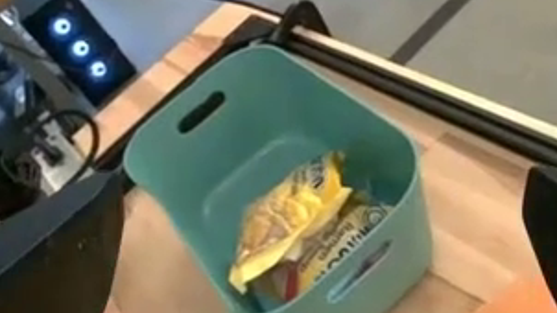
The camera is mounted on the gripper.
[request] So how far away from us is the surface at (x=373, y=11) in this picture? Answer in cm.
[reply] 214.1
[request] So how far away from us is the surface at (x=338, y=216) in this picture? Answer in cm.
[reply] 49.3
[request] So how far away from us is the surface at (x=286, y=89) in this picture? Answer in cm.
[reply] 60.6
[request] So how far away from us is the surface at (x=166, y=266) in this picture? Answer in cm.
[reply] 63.3
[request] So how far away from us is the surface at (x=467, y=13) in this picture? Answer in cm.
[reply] 191.2
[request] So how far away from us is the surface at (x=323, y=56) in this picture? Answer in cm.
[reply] 72.7
